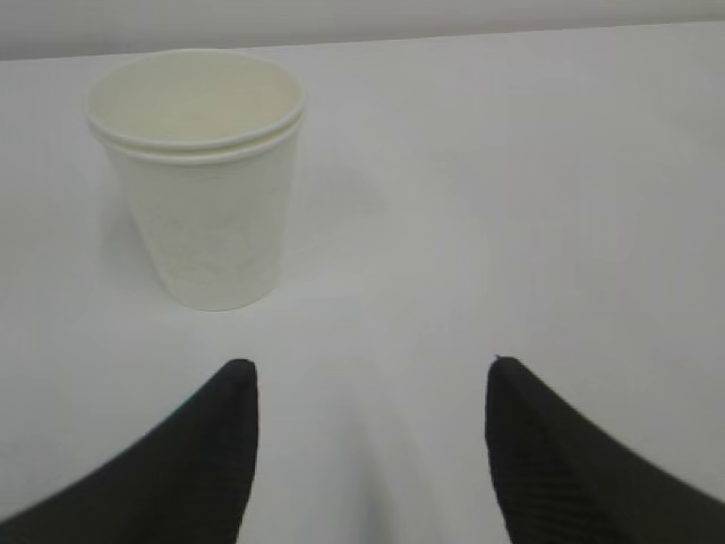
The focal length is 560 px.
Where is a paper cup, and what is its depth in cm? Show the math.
Pixel: (195, 125)
Endpoints: (169, 51), (276, 281)
Size in the image = sqrt((276 - 169)**2 + (281 - 51)**2) = 254 px
Real size ~ 10.2 cm
Depth = focal length * real size / size in the image = 560 * 10.2 / 254 = 22.5 cm
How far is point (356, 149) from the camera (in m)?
0.341
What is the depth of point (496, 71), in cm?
43.9
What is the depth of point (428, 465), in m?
0.191
